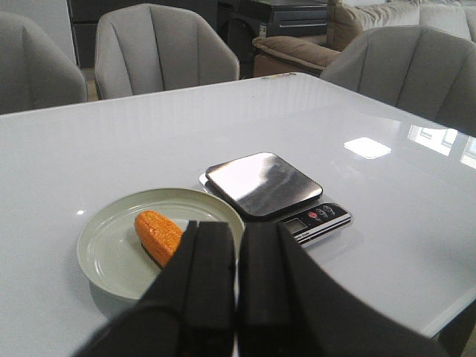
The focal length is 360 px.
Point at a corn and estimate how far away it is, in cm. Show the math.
Location: (159, 234)
Edges: (144, 247), (170, 221)
Apparent size = √((170 − 144)² + (247 − 221)²) = 37 px
True size ≈ 4.2 cm
Distance from the camera = focal length × true size / apparent size = 360 × 4.2 / 37 = 40.9 cm
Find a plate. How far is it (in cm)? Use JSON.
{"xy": [113, 259], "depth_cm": 42.8}
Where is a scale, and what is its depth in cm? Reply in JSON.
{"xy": [266, 190], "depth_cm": 52.5}
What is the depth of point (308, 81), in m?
1.126
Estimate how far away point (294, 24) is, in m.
2.187
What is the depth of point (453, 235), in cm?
52.1
